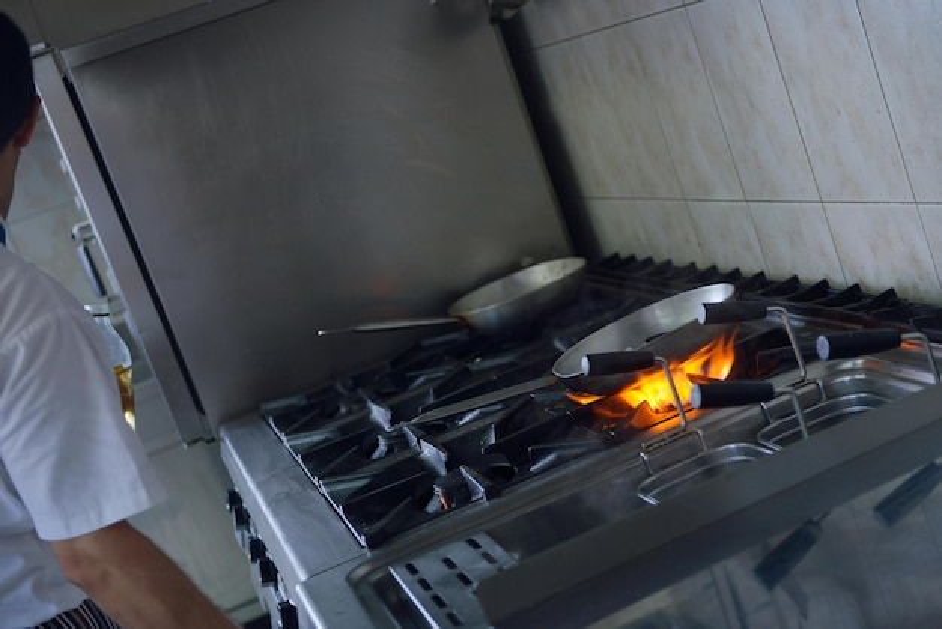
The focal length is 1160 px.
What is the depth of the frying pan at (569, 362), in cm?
139.8
